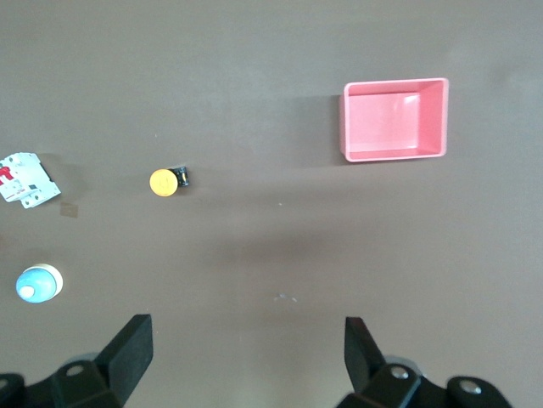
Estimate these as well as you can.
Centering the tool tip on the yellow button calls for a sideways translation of 14 centimeters to the left.
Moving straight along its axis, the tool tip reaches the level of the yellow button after 31 centimeters.
